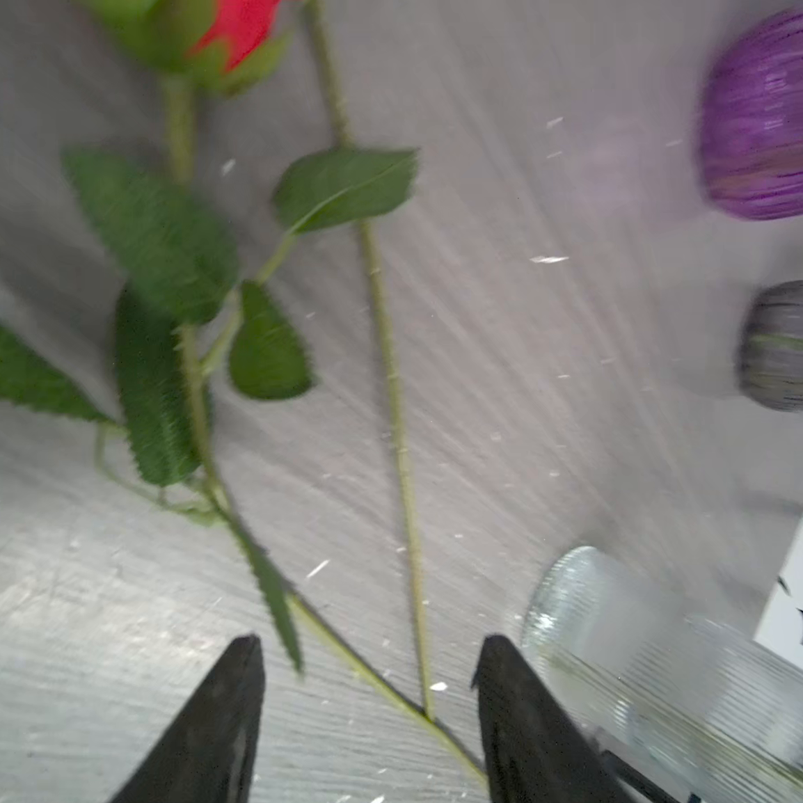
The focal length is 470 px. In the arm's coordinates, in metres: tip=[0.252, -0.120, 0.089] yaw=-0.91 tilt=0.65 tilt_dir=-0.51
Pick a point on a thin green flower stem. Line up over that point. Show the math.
Thin green flower stem: at (332, 91)
Spot straight below the gripper: (227, 516)
Gap right in the picture ≈ 0.044 m
Gap up in the picture ≈ 0.127 m
Picture right, in the arm's axes = (cos(yaw), sin(yaw)) = (cos(-0.91), sin(-0.91)) = (0.614, -0.790)
Picture up, in the arm's axes = (-sin(yaw), cos(yaw)) = (0.790, 0.614)
Move = gap right × picture right + gap up × picture up = 0.044 × (0.614, -0.790) + 0.127 × (0.790, 0.614) = (0.127, 0.043) m
Target = tip + move = (0.252, -0.120) + (0.127, 0.043) = (0.379, -0.077) m
Length of the move = √(0.127² + 0.043²) = 0.134 m
Lined up before the move (within 0.02 m)? 0.134 ≥ 0.02, so no
